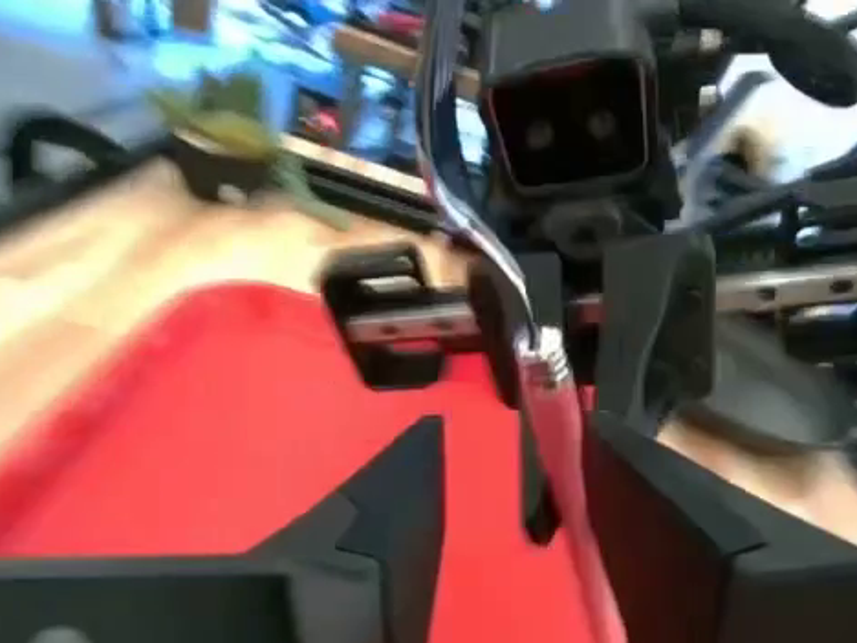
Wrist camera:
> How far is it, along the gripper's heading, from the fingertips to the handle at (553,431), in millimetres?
11 mm
